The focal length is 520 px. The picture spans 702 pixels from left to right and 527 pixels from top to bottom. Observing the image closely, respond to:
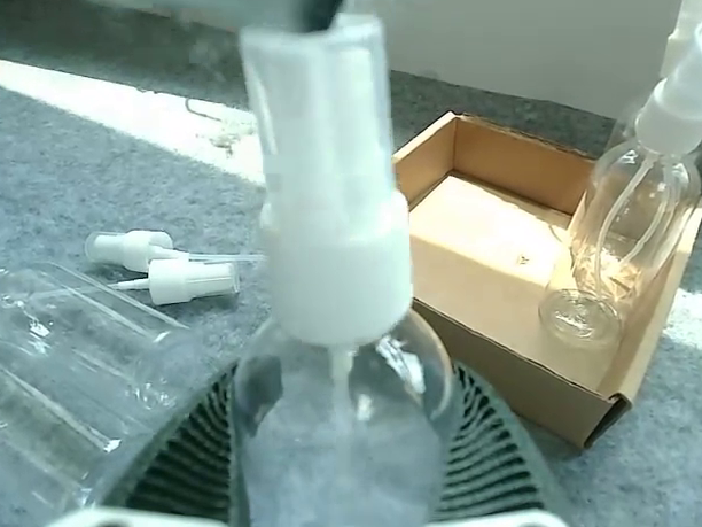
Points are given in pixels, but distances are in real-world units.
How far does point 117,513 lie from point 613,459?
0.648ft

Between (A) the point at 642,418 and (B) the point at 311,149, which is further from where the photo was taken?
(A) the point at 642,418

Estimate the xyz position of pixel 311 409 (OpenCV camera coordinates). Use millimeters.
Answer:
(-7, 26, 94)

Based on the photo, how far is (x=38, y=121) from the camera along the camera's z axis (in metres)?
0.40

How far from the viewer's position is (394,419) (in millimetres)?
94

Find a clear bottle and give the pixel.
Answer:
[343,415]

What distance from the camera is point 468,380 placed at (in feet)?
0.35

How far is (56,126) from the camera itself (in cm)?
39.3

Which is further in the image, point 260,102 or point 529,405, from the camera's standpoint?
point 529,405

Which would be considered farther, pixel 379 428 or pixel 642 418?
pixel 642 418

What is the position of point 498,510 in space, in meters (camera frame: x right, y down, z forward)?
(0.023, 0.038, 0.080)

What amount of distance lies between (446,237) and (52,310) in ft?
0.70

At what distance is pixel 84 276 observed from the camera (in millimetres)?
281

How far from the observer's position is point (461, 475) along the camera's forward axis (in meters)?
0.09

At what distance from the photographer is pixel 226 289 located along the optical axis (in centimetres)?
26.3

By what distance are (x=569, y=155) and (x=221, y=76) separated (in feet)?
1.00

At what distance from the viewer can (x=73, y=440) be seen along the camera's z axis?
0.702 feet

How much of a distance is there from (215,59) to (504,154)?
0.30 meters
